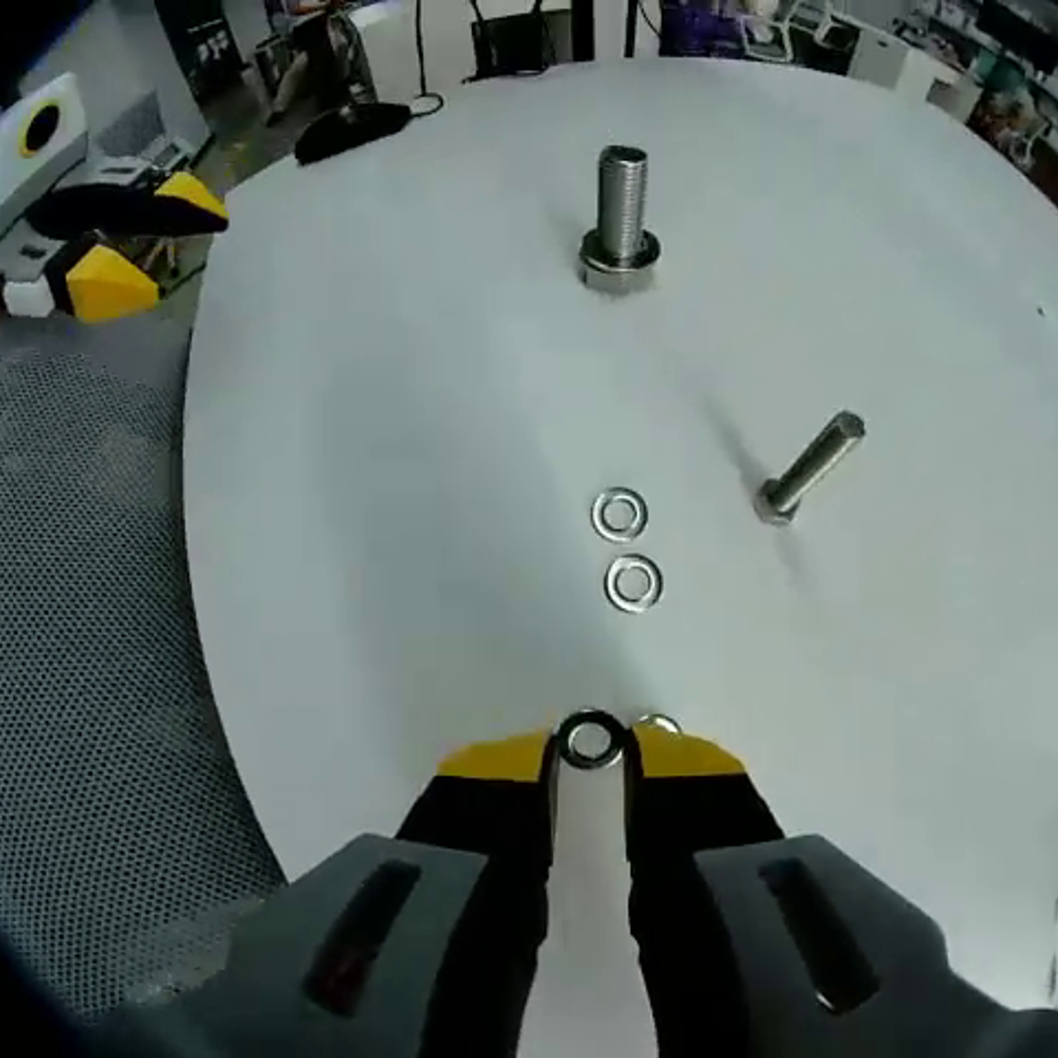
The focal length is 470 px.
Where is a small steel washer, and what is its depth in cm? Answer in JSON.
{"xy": [633, 605], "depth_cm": 15.5}
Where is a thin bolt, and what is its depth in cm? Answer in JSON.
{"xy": [779, 494], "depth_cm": 15.3}
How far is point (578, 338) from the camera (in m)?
0.188
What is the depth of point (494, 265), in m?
0.205
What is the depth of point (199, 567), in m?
0.164
